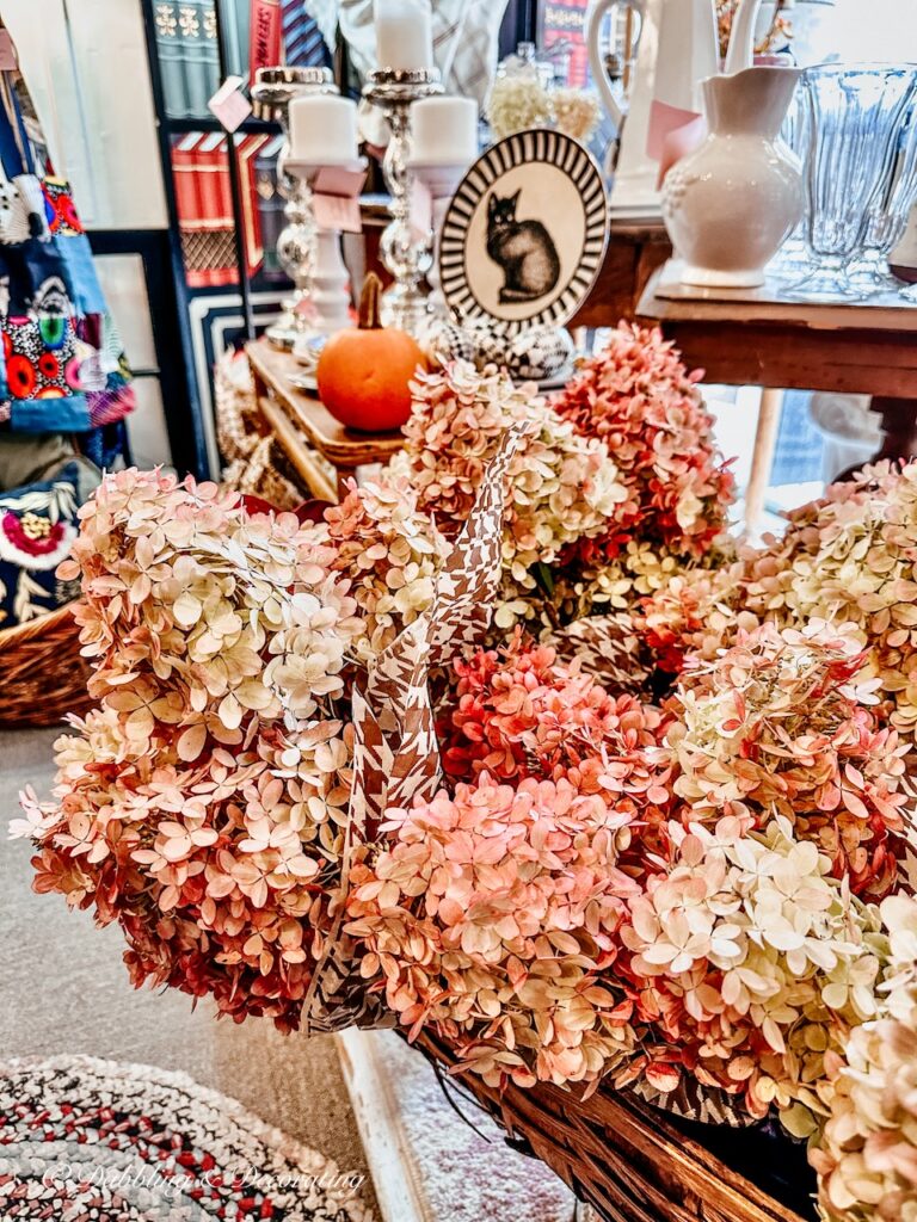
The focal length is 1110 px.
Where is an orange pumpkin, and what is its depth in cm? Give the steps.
Location: (368, 369)
Edges: (364, 431), (373, 272)
Span in the image = sqrt((373 - 364)^2 + (431 - 272)^2) = 159 px
True span ≈ 13.3 cm
Distance from the camera = focal length * true span / span in the image = 1110 * 13.3 / 159 = 92.8 cm
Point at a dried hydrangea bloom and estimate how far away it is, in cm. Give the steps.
Location: (201, 853)
Edges: (30, 795), (322, 912)
Span in the image = sqrt((322 - 30)^2 + (912 - 795)^2) = 315 px
True span ≈ 12.7 cm
Distance from the camera = focal length * true span / span in the image = 1110 * 12.7 / 315 = 44.8 cm
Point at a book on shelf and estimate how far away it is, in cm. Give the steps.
Location: (204, 209)
Edges: (198, 133), (211, 287)
Span in the image = sqrt((211 - 198)^2 + (287 - 133)^2) = 155 px
True span ≈ 26.5 cm
Distance from the camera = focal length * true span / span in the image = 1110 * 26.5 / 155 = 189.8 cm
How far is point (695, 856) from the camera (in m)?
0.414
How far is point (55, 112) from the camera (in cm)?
171.6
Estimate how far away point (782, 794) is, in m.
0.436
